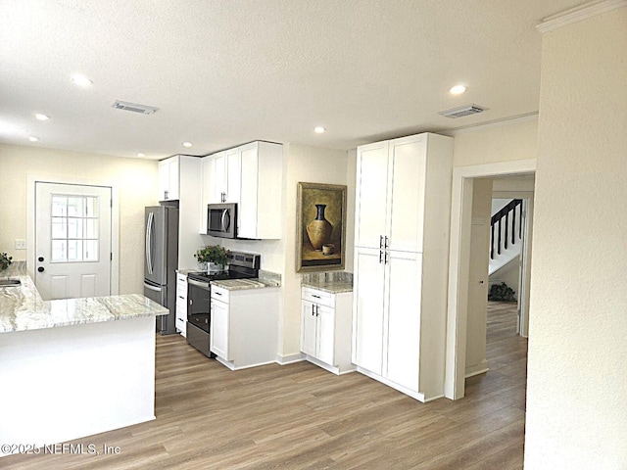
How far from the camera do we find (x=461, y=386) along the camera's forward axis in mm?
4023

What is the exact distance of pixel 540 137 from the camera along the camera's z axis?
1.83 metres

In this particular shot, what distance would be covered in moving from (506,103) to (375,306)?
219 cm

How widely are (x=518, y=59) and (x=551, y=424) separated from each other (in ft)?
5.65

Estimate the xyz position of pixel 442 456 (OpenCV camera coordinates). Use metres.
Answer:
(0.89, 1.53, 2.98)

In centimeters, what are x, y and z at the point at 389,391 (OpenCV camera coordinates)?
(72, 148, 411)

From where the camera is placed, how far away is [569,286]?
1732 millimetres

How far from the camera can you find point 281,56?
2225 mm

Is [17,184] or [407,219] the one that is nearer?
[407,219]

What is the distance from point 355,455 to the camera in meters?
2.96

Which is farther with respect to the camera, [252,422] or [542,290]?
[252,422]

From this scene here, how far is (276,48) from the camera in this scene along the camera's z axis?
213 cm

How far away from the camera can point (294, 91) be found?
285 cm

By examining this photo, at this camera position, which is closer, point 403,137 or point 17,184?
point 403,137

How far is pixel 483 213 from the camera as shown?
4543mm

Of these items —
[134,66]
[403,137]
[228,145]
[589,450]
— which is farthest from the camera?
[228,145]

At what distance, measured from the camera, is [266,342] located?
4816 mm

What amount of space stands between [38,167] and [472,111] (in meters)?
5.17

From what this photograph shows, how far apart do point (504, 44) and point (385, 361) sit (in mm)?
3025

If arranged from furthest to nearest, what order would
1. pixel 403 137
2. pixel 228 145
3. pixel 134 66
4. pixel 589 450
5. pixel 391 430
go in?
1. pixel 228 145
2. pixel 403 137
3. pixel 391 430
4. pixel 134 66
5. pixel 589 450

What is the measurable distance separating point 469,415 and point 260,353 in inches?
87.3

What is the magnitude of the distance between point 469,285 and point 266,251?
90.4 inches

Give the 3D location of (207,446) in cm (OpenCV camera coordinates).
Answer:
(-74, 148, 302)
